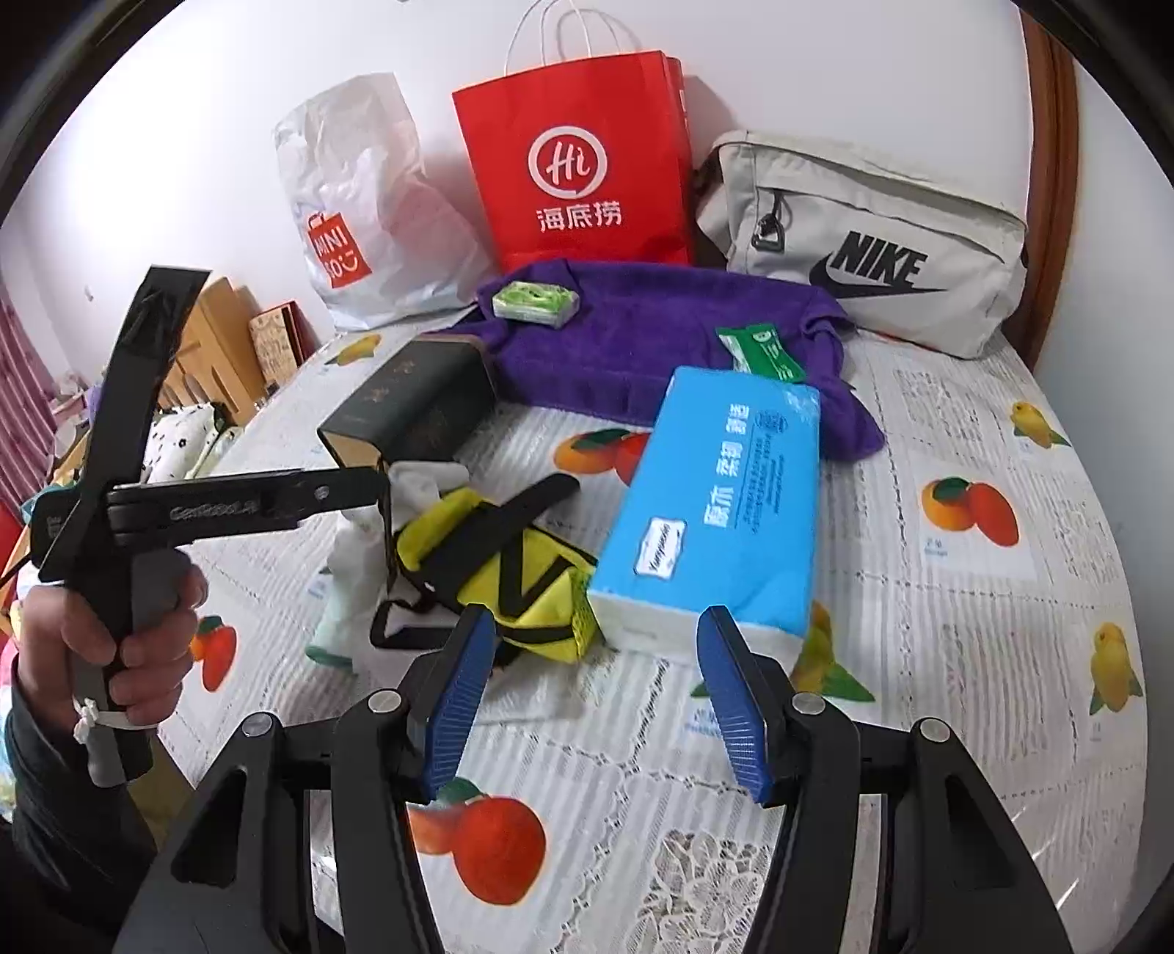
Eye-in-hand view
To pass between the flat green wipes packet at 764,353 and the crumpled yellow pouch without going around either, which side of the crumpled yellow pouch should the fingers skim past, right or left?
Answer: right
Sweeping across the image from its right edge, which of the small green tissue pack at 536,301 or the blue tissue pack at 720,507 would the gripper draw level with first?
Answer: the blue tissue pack
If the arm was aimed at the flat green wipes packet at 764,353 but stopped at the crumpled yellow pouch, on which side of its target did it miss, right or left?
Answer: left
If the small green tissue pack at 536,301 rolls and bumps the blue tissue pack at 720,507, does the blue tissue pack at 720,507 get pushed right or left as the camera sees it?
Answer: right
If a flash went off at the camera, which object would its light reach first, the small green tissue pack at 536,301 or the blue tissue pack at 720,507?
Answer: the blue tissue pack
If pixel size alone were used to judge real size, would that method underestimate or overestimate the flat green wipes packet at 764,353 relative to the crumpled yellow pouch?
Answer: underestimate
